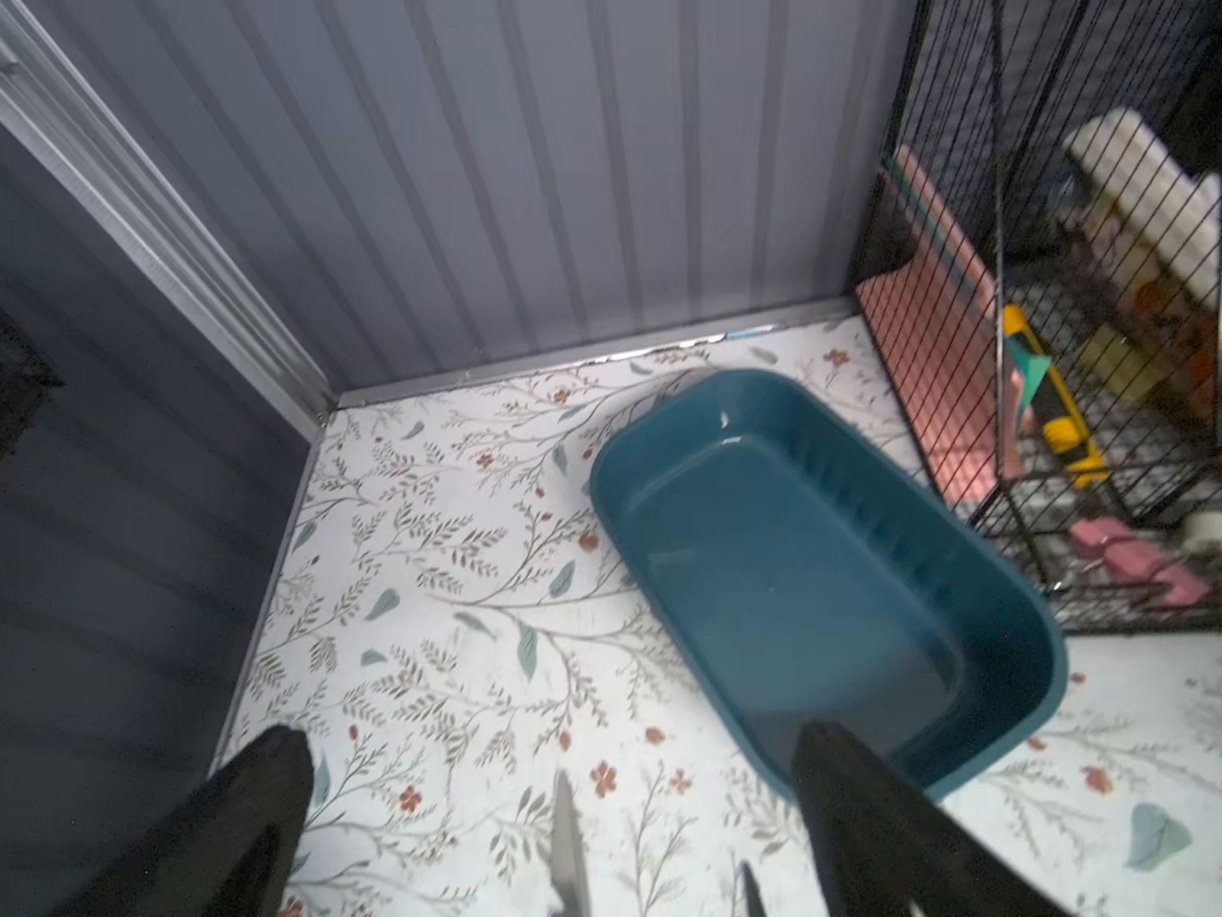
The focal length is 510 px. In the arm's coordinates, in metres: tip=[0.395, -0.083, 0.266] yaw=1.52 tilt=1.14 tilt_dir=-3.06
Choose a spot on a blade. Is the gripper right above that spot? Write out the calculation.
Blade: at (570, 873)
Going straight down, the gripper lands at: (665, 836)
Error right in the picture ≈ -0.057 m
Error up in the picture ≈ -0.017 m
Picture right, in the arm's axes = (cos(yaw), sin(yaw)) = (cos(1.52), sin(1.52)) = (0.051, 0.999)
Picture up, in the arm's axes = (-sin(yaw), cos(yaw)) = (-0.999, 0.051)
Move = error right × picture right + error up × picture up = -0.057 × (0.051, 0.999) + (-0.017) × (-0.999, 0.051) = (0.014, -0.058) m
Target = tip + move = (0.395, -0.083) + (0.014, -0.058) = (0.409, -0.141) m
Distance to move = √(0.014² + (-0.058)²) = 0.060 m
Lined up (within 0.02 m)? 0.060 ≥ 0.02, so no
